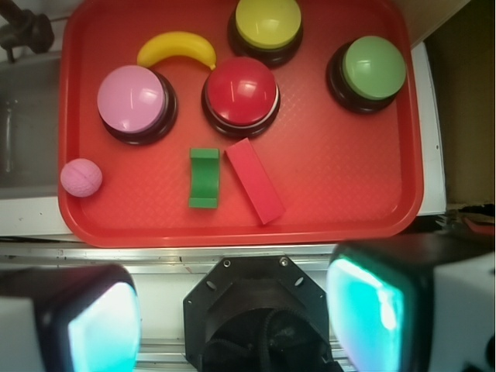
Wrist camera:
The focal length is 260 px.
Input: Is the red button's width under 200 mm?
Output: yes
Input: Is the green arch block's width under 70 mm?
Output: yes
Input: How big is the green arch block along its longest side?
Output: 60 mm or so.
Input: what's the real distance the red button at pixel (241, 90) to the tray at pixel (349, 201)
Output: approx 171 mm
